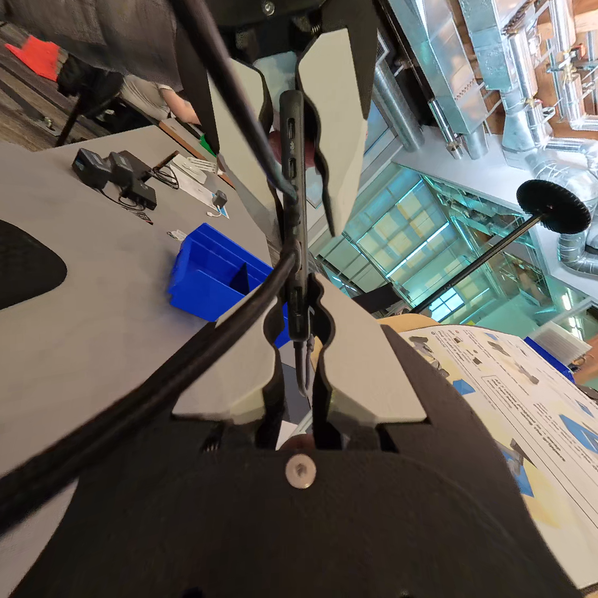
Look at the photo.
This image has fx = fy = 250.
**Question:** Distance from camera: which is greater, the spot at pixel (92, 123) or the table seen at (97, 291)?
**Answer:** the spot at pixel (92, 123)

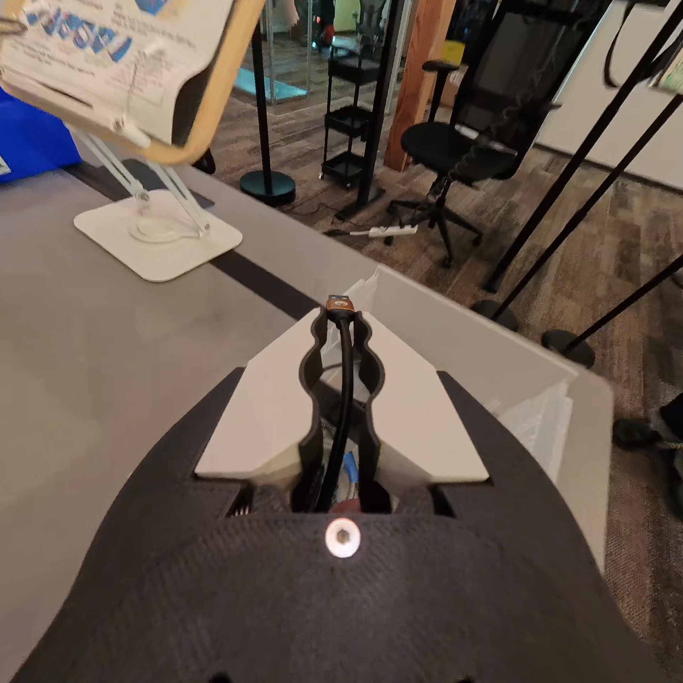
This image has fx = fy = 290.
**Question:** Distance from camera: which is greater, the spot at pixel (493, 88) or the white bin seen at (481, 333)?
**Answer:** the spot at pixel (493, 88)

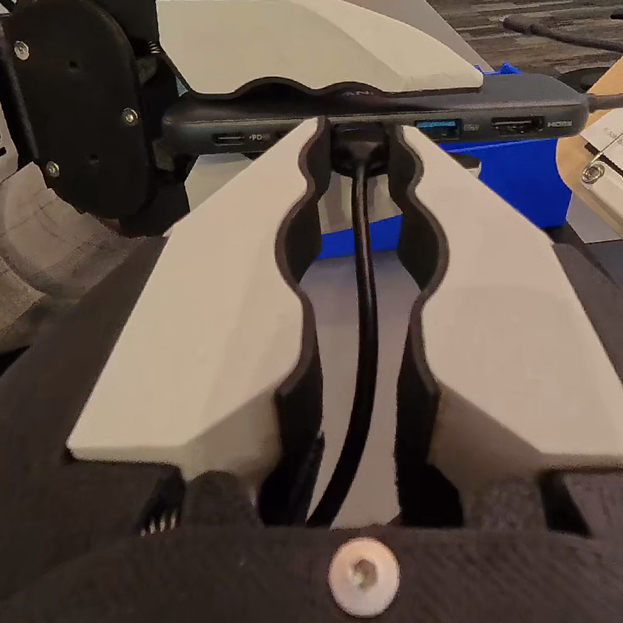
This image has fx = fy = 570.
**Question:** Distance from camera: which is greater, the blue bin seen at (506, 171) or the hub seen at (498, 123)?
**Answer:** the blue bin

